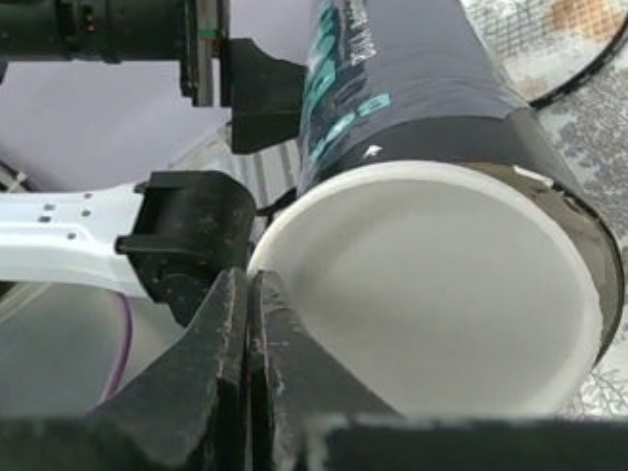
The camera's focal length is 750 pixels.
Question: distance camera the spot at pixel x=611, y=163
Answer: Looks like 47.2 centimeters.

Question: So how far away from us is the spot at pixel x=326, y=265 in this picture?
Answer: Depth: 14.8 centimeters.

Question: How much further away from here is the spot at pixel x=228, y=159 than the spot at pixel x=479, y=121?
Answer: Approximately 60.2 centimeters.

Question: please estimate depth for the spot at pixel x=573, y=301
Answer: Estimated at 14.4 centimeters.

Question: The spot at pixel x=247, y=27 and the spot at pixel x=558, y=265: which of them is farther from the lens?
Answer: The spot at pixel x=247, y=27 sits farther back.

